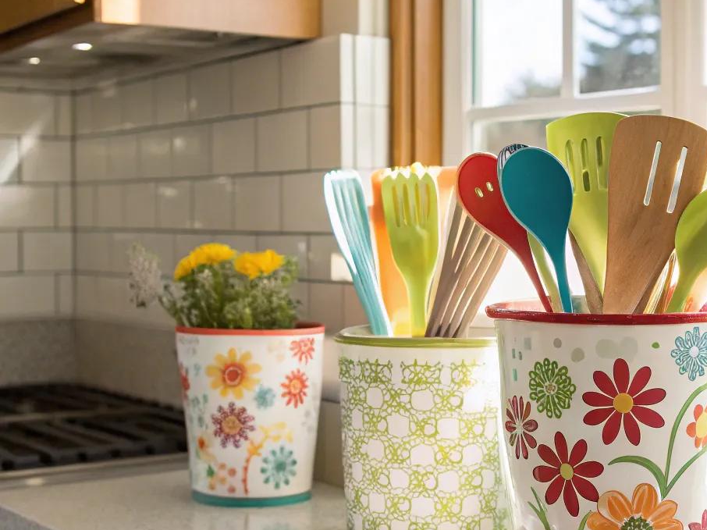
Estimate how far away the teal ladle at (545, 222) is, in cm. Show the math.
Opposite edges: (500, 167), (573, 312)
Physical size ≈ 14.4 cm
Size in the image = √((573 − 500)² + (312 − 167)²) = 162 px
Focal length ≈ 1230 px
Distance = focal length × physical size / size in the image = 1230 × 14.4 / 162 = 109.3 cm
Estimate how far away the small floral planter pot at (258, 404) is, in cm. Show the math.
Opposite edges: (249, 330), (249, 505)
Physical size ≈ 22.6 cm
Size in the image = 505 − 330 = 175 px
Distance = focal length × physical size / size in the image = 1230 × 22.6 / 175 = 158.8 cm
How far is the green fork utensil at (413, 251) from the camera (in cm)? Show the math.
Opposite edges: (407, 166), (423, 335)
Physical size ≈ 19.4 cm
Size in the image = √((423 − 407)² + (335 − 166)²) = 170 px
Distance = focal length × physical size / size in the image = 1230 × 19.4 / 170 = 140.4 cm
